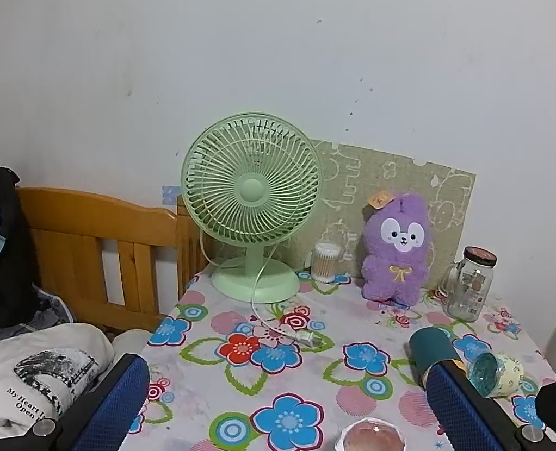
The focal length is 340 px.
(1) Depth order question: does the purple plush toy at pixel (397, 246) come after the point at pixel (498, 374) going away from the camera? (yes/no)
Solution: yes
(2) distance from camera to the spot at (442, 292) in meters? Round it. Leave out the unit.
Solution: 0.69
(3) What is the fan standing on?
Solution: The flowered tabletop
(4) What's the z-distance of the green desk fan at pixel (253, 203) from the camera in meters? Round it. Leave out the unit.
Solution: 0.49
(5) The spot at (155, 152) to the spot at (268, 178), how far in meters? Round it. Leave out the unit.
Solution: 0.36
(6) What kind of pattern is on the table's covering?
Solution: It has a pattern of colourful flowers in blue, red and pink with green outlines.
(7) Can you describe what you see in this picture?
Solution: A light green fan, a purple plush toy, a glass jar and several other small containers are on a flower-patterned table by a pale wall, with a wooden bench on the left.
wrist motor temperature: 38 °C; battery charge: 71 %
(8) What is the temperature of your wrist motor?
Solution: My wrist motor is at 38 °C.
